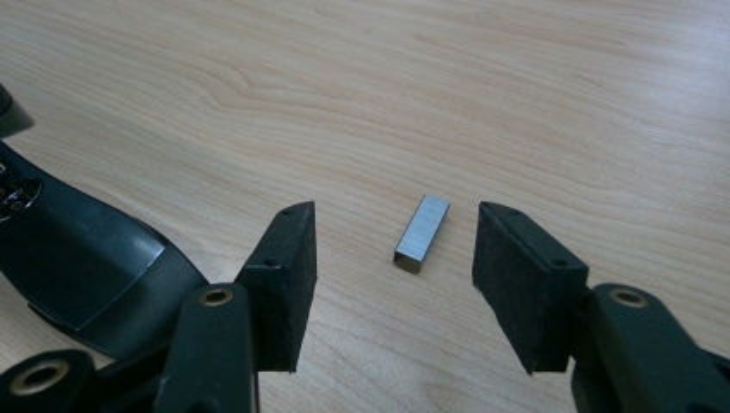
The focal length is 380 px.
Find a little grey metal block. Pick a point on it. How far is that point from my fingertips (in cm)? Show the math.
Where the fingertips would meet: at (393, 228), depth: about 11.2 cm
Little grey metal block: at (412, 250), depth: about 15.9 cm
Ahead = object depth - fingertip depth = 15.9 - 11.2 = 4.7 cm
Right of the fingertips: about 1.2 cm
Down from the fingertips: about 1.2 cm
Straight-line distance = sqrt(ahead^2 + right^2 + down^2) = sqrt(4.7^2 + 1.2^2 + 1.2^2) = 5.0 cm
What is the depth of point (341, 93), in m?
0.24
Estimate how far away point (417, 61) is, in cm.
26.2
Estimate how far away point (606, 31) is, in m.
0.28
